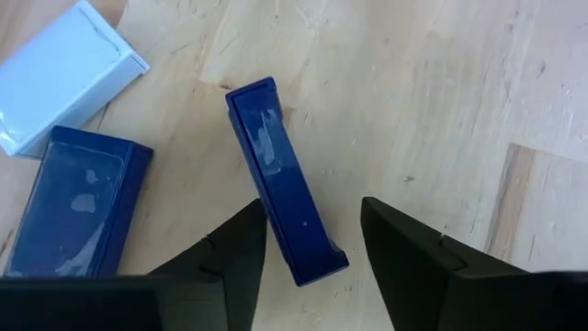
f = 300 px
From where this photo was taken, how far away is the point at (263, 29)? 133 millimetres.
From the camera, how far is the point at (457, 176)? 120 millimetres.
Tell me the distance from the camera to the point at (144, 130). 129 millimetres.
Find the distance between the point at (367, 132) and the camera. 124 millimetres.
Camera distance of the point at (263, 223)? 95 millimetres.
Measure how far the point at (572, 114) and the point at (350, 286) are from each other. 114 millimetres.
how far away is the point at (263, 29) from the point at (144, 130) 68 millimetres.
